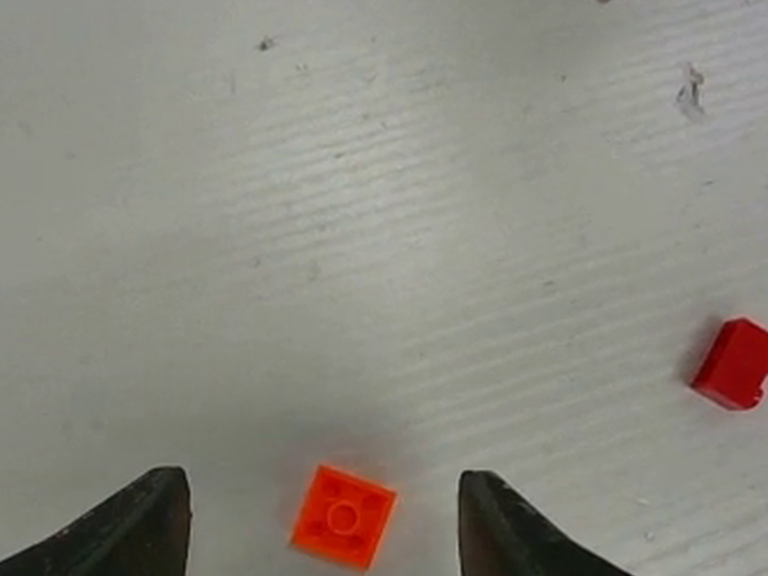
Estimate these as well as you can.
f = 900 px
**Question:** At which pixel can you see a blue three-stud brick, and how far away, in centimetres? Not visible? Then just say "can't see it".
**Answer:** can't see it

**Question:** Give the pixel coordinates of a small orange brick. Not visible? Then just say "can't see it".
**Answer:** (345, 515)

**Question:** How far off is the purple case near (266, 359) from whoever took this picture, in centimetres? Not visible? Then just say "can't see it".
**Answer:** can't see it

